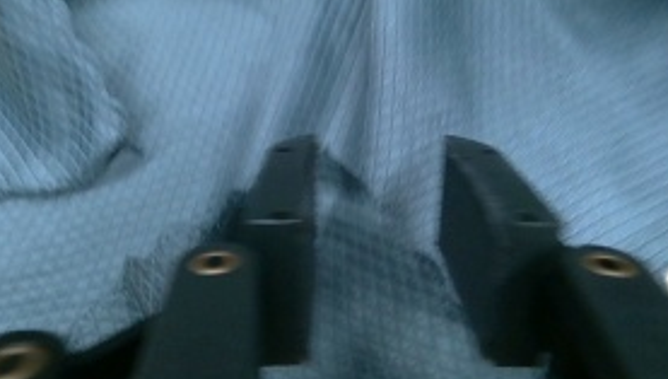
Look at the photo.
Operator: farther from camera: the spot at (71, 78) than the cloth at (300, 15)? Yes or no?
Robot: No.
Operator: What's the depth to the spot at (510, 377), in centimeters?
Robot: 9.4 centimeters.
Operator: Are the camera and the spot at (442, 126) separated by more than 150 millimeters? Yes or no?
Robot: No.
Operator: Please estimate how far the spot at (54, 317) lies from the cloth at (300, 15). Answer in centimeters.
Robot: 9.5 centimeters.
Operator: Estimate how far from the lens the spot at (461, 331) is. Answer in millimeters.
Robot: 96 millimeters.
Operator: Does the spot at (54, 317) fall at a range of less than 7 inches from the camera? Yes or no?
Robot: Yes.
